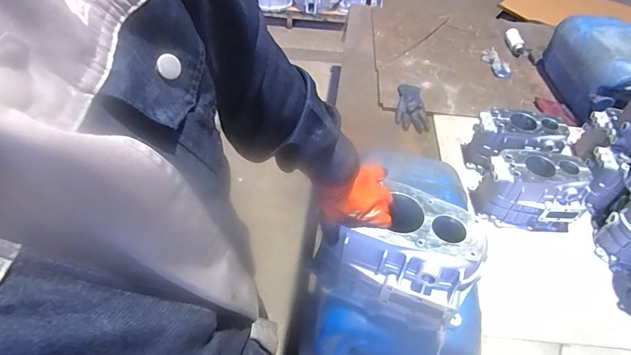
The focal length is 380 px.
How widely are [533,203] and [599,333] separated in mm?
321

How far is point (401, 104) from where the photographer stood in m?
1.376

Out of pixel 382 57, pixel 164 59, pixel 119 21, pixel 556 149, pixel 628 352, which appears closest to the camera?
pixel 119 21

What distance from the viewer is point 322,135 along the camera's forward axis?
426 millimetres

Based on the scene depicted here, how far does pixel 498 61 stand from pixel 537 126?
61.3cm

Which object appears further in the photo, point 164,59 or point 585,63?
point 585,63

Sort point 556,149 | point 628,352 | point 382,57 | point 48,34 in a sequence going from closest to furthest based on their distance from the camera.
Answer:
point 48,34
point 628,352
point 556,149
point 382,57

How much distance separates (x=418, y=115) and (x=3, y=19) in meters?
1.322

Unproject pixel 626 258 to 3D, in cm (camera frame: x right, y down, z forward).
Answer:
(76.5, 20.0, 92.2)

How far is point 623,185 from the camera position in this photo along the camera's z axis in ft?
3.226

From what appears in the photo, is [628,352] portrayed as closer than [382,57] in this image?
Yes

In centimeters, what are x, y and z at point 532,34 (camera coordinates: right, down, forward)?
(104.3, -68.5, 182.0)

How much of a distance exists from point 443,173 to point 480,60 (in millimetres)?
1023

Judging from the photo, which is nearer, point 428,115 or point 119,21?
point 119,21

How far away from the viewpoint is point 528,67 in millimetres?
1612

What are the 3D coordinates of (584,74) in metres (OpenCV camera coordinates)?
(0.934, -0.357, 1.308)

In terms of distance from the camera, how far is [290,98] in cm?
39.5

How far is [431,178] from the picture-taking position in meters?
0.869

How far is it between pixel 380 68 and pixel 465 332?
1162 mm

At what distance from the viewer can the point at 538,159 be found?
3.318 ft

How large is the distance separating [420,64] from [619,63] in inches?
26.18

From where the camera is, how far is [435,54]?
5.349 feet

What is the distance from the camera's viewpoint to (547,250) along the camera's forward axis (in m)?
0.988
